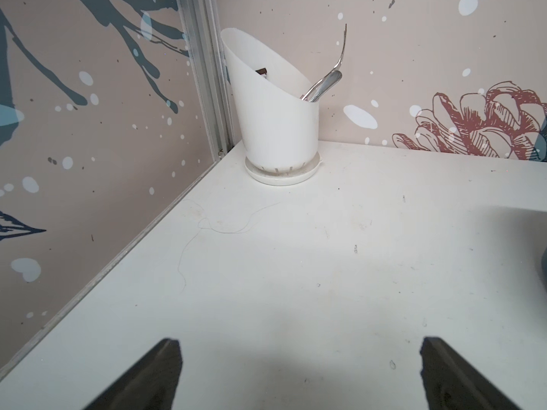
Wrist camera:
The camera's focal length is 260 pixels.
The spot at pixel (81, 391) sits eight inches from the camera.
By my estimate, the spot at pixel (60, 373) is eight inches from the camera.
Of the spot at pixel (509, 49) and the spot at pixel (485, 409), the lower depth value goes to the spot at pixel (485, 409).
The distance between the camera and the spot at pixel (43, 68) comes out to eleven inches.
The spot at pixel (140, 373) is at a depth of three inches.
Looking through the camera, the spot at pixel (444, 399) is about three inches away.
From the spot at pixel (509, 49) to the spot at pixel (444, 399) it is eighteen inches.
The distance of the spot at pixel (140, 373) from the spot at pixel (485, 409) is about four inches.
